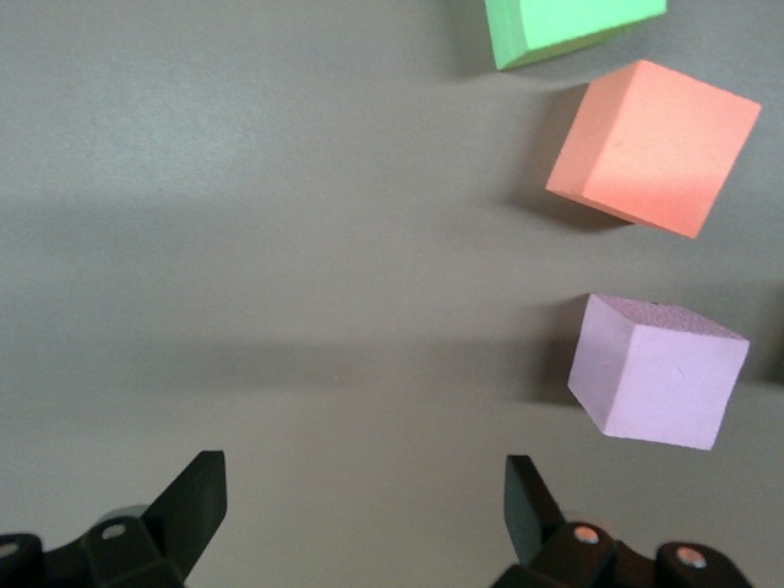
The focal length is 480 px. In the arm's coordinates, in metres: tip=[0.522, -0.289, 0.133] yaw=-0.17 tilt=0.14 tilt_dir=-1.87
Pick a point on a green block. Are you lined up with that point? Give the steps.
Green block: pixel (564, 27)
Going straight down, the gripper lands at: (383, 347)
Offset right in the image: about 0.085 m
Offset up in the image: about 0.164 m
Image right, in the arm's axes = (cos(yaw), sin(yaw)) = (cos(-0.17), sin(-0.17)) = (0.986, -0.169)
Image up, in the arm's axes = (-sin(yaw), cos(yaw)) = (0.169, 0.986)
Move = offset right * image right + offset up * image up = 0.085 * (0.986, -0.169) + 0.164 * (0.169, 0.986) = (0.112, 0.147) m
Goal = tip + move = (0.522, -0.289) + (0.112, 0.147) = (0.634, -0.142) m
Length of the move = sqrt(0.112^2 + 0.147^2) = 0.185 m
Lined up (within 0.02 m)? 0.185 >= 0.02, so no
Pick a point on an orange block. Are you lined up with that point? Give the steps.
Orange block: pixel (649, 147)
Going straight down, the gripper lands at: (383, 347)
Offset right in the image: about 0.126 m
Offset up in the image: about 0.114 m
Image right, in the arm's axes = (cos(yaw), sin(yaw)) = (cos(-0.17), sin(-0.17)) = (0.986, -0.169)
Image up, in the arm's axes = (-sin(yaw), cos(yaw)) = (0.169, 0.986)
Move = offset right * image right + offset up * image up = 0.126 * (0.986, -0.169) + 0.114 * (0.169, 0.986) = (0.144, 0.091) m
Goal = tip + move = (0.522, -0.289) + (0.144, 0.091) = (0.666, -0.198) m
Length of the move = sqrt(0.144^2 + 0.091^2) = 0.170 m
Lined up (within 0.02 m)? 0.170 >= 0.02, so no
